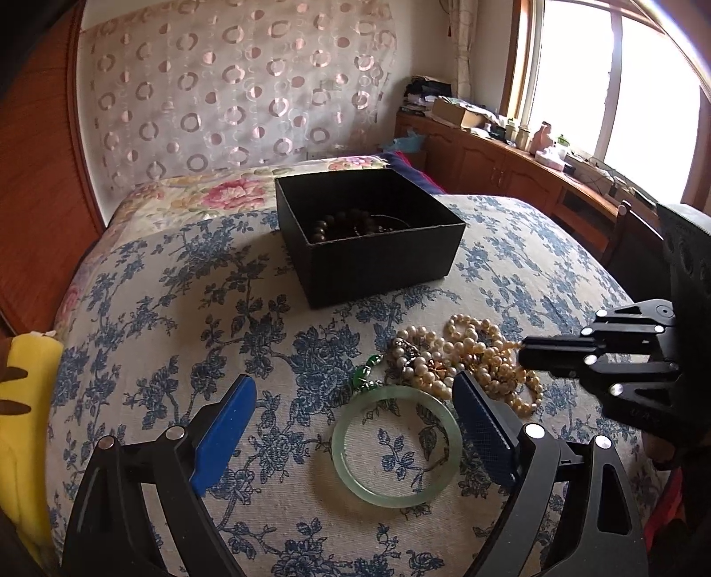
How far into the scene is the surface at (444, 365), counting from the camera? Measure in centimetres.
Answer:
16.6cm
How much farther from the viewer is the surface at (133, 223) than the surface at (476, 392)? Measure in centimetres.
Answer:
63.6cm
What is the depth value of the surface at (285, 212)? Measure in centimetres.
Answer:
21.6cm
camera to the surface at (487, 241) distance pls
Measure in centimetres.
Answer:
29.1cm
Estimate the distance from the camera to the surface at (178, 447). Measure in centimetres.
Answer:
5.9cm
Estimate the distance from the camera to the surface at (191, 304). Measure in centimetres.
Answer:
19.2cm
In the actual world, the surface at (133, 223) is how far from the surface at (178, 447)? Measure in centimetres.
Answer:
107.1cm
